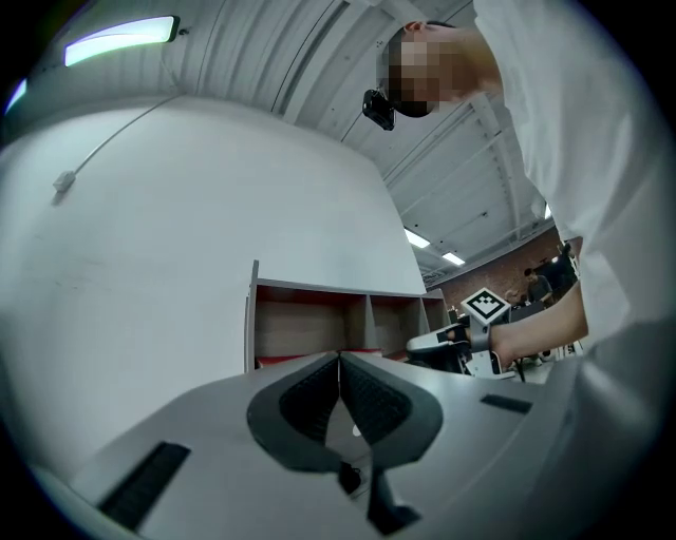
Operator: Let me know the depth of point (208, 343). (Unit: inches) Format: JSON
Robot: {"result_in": 12.6}
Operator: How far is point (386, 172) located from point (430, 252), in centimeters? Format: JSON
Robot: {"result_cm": 242.4}
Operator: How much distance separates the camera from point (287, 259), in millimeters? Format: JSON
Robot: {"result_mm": 549}
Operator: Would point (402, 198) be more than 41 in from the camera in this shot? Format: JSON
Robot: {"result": true}
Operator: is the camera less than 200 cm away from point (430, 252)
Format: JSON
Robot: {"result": false}
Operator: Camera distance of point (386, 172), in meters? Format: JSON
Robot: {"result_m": 1.824}
